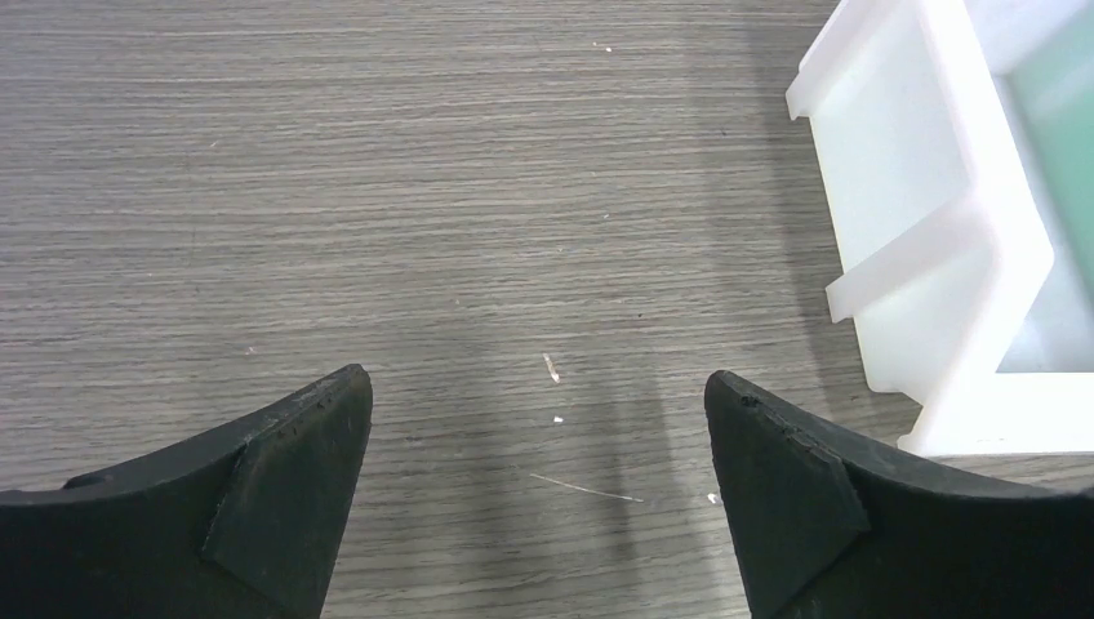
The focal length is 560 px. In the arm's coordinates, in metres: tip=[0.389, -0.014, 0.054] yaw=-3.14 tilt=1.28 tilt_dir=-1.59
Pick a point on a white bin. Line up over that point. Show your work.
White bin: pixel (959, 289)
Going straight down, the gripper lands at: (531, 412)
Gap right in the image: about 0.114 m
Gap up in the image: about 0.023 m
Image right, in the arm's axes = (cos(yaw), sin(yaw)) = (cos(-3.14), sin(-3.14)) = (-1.000, -0.002)
Image up, in the arm's axes = (-sin(yaw), cos(yaw)) = (0.002, -1.000)
Move = gap right * image right + gap up * image up = 0.114 * (-1.000, -0.002) + 0.023 * (0.002, -1.000) = (-0.114, -0.023) m
New position = tip + move = (0.389, -0.014) + (-0.114, -0.023) = (0.275, -0.037) m
Length of the move = sqrt((-0.114)^2 + (-0.023)^2) = 0.116 m
Lined up before moving (within 0.02 m)? 0.116 >= 0.02, so no
